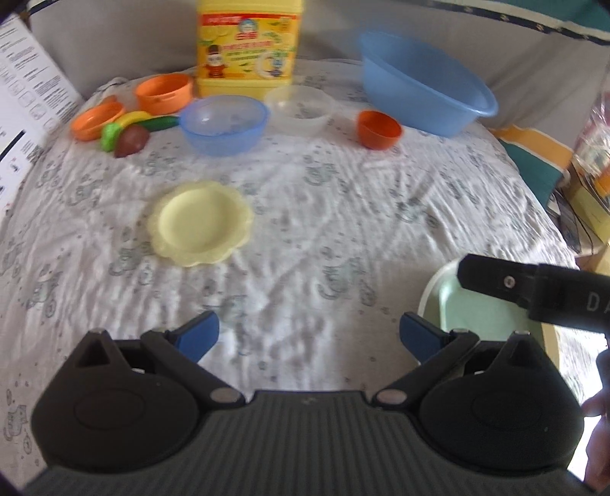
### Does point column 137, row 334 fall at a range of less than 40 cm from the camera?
Yep

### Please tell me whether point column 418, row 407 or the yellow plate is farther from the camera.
yellow plate

